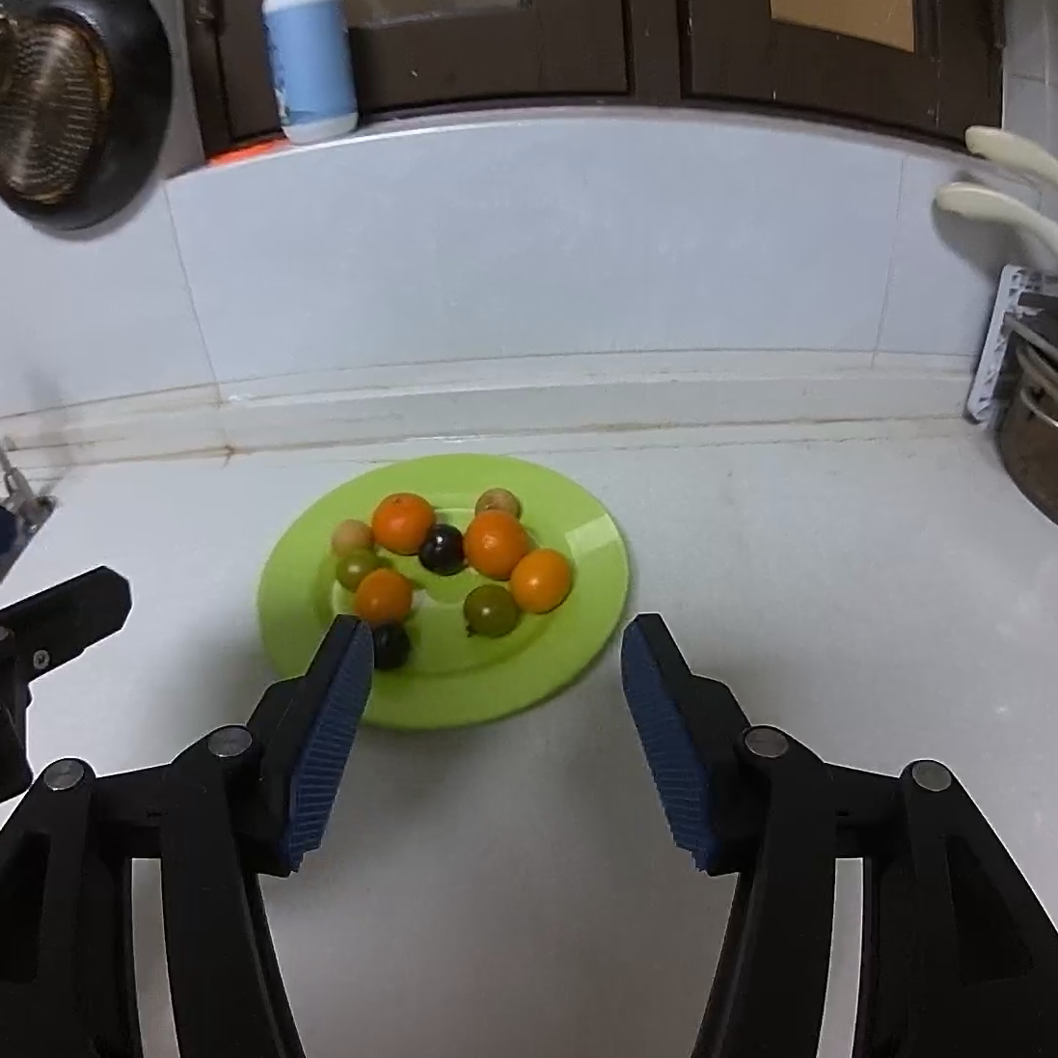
### the orange near (496,537) how wide
Give it in centimeters.
Measured across, the orange near (496,537) comes to 3.6 cm.

### Of the soap bottle near (303,6) and the tap near (24,502), which is a longer way from the camera?
In this photo, of the soap bottle near (303,6) and the tap near (24,502), the more distant one is the tap.

### How far do you reckon the orange near (496,537) is from the tap near (24,502) in centimeters?
distance from the orange near (496,537) to the tap near (24,502) is roughly 46.6 cm

### Work out how far the green plate is from the camera's viewpoint. Give it in centimeters.
From the viewpoint of this photo, the green plate is 28.8 cm away.

